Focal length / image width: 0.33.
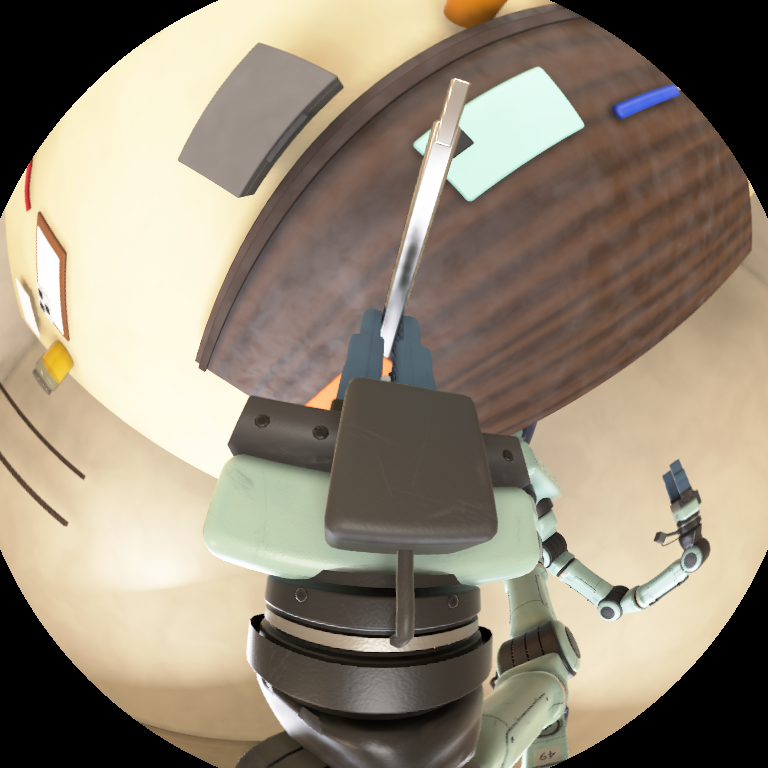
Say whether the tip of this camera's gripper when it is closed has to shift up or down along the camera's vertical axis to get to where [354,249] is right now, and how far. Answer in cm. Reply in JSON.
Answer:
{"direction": "up", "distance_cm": 10.1}

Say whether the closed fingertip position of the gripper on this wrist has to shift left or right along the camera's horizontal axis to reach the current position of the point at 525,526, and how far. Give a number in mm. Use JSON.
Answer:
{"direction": "right", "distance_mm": 39}

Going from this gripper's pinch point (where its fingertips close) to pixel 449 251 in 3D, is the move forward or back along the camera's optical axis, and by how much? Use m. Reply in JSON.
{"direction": "forward", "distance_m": 0.067}

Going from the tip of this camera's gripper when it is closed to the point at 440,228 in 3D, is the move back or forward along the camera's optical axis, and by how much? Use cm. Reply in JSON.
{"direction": "forward", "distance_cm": 5.1}

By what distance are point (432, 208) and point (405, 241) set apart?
0.021 meters

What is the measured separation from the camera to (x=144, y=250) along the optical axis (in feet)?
0.768

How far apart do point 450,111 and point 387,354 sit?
0.459 feet

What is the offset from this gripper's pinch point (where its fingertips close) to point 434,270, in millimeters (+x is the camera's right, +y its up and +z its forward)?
(50, 84, 83)

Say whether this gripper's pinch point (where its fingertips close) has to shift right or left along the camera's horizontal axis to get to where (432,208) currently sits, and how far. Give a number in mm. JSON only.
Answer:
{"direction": "right", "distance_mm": 19}

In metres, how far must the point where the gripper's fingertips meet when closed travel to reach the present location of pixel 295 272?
0.158

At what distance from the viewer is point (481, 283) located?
24.3cm

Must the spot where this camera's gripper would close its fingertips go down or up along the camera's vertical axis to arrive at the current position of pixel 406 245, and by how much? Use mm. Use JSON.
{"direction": "up", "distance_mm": 32}

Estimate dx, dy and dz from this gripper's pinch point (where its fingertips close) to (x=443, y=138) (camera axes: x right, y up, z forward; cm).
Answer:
(2.1, 6.5, -9.1)

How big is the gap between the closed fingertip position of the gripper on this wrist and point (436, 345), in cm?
16.5

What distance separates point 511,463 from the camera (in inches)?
2.90

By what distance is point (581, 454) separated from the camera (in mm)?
1088

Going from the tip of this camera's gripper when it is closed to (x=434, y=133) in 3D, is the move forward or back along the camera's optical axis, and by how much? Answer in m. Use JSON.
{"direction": "back", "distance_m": 0.092}

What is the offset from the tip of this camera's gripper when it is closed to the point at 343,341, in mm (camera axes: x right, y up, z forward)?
(-53, 20, 154)

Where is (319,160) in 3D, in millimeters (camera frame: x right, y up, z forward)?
(-56, 196, 154)
